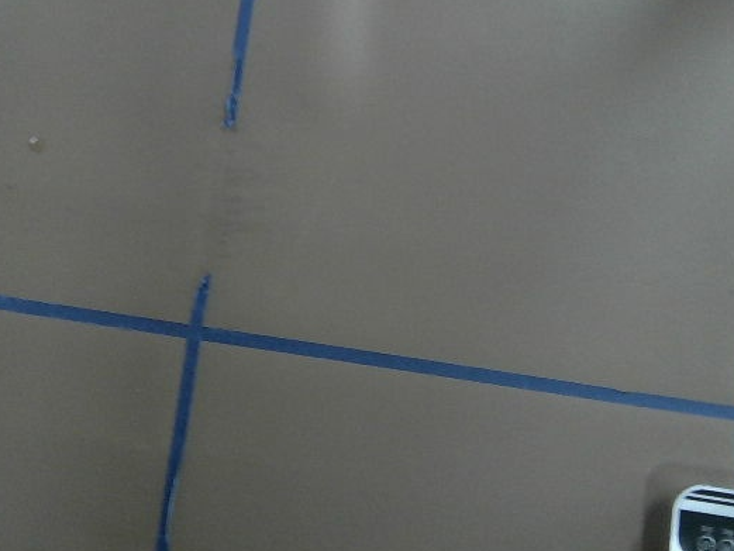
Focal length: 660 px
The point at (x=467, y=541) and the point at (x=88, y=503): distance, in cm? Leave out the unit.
25.9

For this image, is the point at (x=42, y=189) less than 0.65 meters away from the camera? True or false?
True

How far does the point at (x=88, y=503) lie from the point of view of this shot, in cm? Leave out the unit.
44.0

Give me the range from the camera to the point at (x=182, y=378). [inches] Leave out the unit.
17.8

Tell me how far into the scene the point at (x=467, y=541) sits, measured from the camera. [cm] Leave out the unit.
45.8

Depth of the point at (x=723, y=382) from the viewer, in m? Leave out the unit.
0.482

